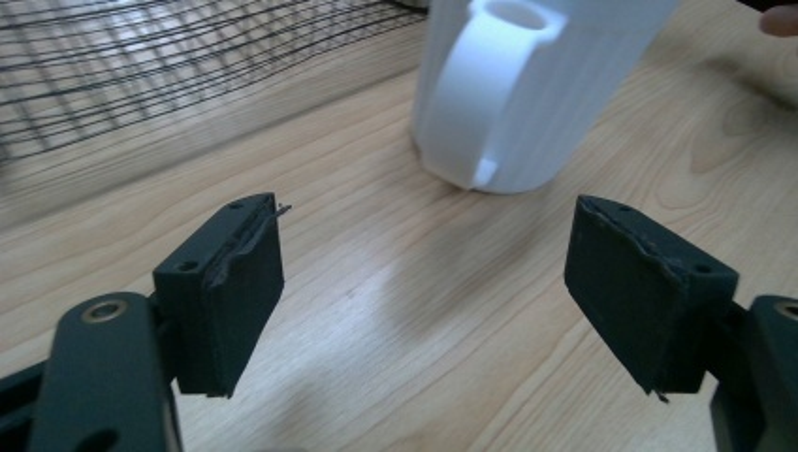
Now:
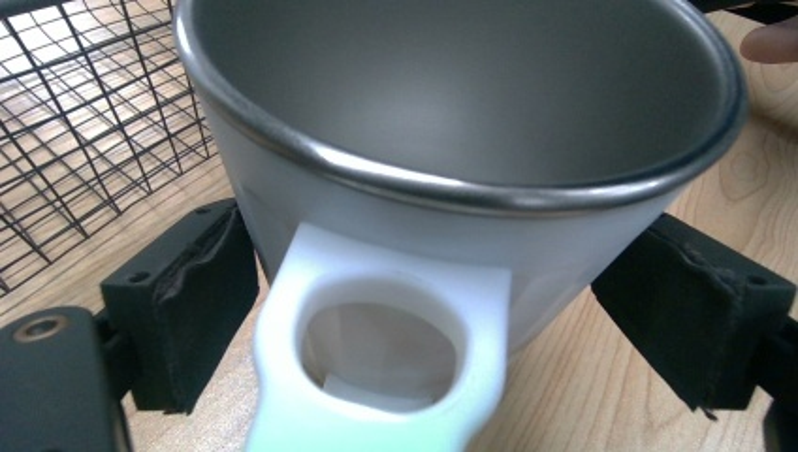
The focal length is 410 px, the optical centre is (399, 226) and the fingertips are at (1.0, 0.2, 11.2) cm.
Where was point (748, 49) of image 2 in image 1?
[765, 28]
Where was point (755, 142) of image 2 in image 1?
[760, 107]
